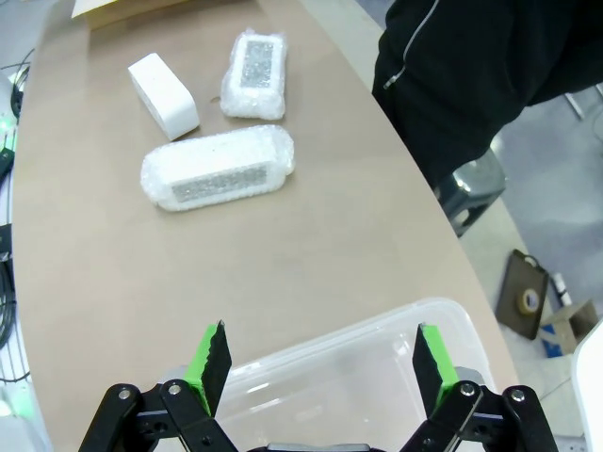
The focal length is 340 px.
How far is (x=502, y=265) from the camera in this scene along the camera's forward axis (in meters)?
1.46

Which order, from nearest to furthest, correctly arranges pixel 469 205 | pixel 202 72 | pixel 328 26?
pixel 202 72 < pixel 469 205 < pixel 328 26

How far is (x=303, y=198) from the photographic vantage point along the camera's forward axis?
1.431 ft

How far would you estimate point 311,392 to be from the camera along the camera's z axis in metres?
0.35

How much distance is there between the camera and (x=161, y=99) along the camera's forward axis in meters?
0.39

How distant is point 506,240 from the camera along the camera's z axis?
59.46 inches

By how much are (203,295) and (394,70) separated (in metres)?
0.53

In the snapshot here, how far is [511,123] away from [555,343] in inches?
54.38

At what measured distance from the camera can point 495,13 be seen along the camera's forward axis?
357 mm

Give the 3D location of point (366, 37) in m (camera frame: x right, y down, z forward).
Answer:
(0.401, -1.238, 1.895)

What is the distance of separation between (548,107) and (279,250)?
2688 mm

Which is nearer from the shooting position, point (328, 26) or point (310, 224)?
point (310, 224)

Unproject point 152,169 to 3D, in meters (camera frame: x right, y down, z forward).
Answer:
(-0.164, -0.070, 0.345)

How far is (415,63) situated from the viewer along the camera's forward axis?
52.8 centimetres

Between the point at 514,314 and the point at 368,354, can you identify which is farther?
the point at 514,314

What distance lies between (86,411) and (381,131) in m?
0.55

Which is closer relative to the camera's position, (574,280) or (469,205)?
(469,205)

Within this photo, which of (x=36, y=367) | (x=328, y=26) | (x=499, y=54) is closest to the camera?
(x=36, y=367)

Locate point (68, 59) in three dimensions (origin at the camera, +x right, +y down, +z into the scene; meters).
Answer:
(-0.463, -0.343, 0.500)

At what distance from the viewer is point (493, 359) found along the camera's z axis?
38.3 cm

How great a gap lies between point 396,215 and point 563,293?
158.0cm

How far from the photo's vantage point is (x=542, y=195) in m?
1.67

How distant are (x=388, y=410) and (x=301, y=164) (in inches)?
12.97
